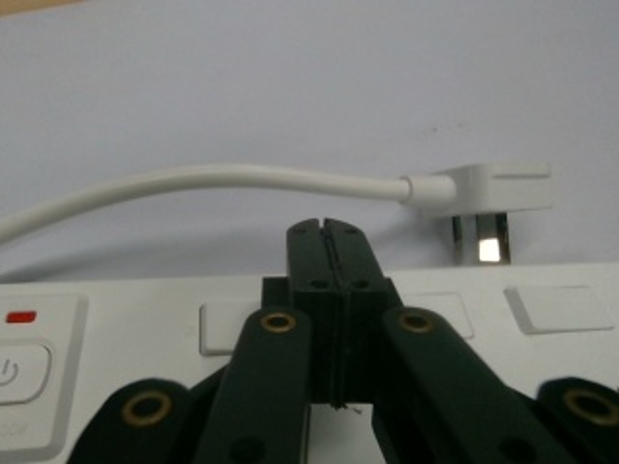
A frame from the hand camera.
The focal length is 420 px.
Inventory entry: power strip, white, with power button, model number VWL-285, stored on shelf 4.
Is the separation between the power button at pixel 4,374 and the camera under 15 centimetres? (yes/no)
Yes

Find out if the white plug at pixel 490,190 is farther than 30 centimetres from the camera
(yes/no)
No

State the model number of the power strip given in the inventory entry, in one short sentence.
The power strip's model number is VWL-285.

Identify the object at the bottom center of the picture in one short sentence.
It is a black robotic gripper with its jaws closed.

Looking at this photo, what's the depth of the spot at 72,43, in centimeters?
20.6 centimetres

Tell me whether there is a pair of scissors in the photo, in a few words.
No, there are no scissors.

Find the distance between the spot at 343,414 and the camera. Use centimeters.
8.4 centimetres

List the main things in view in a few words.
Black gripper, white power strip, white plug with cable

